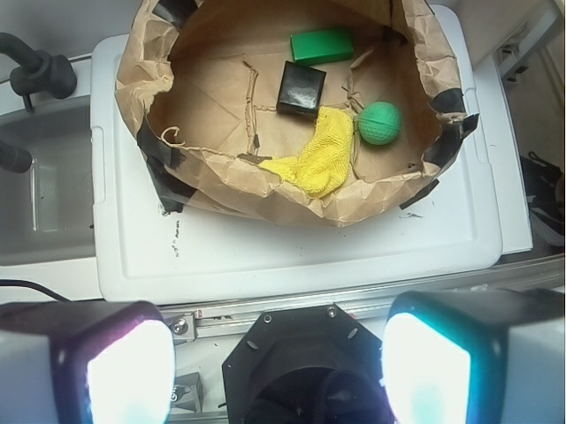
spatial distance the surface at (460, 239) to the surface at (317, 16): 27.2 cm
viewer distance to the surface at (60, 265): 29.2 cm
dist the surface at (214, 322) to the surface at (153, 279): 7.3 cm
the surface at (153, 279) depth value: 28.4 cm
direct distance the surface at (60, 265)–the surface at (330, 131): 30.6 cm
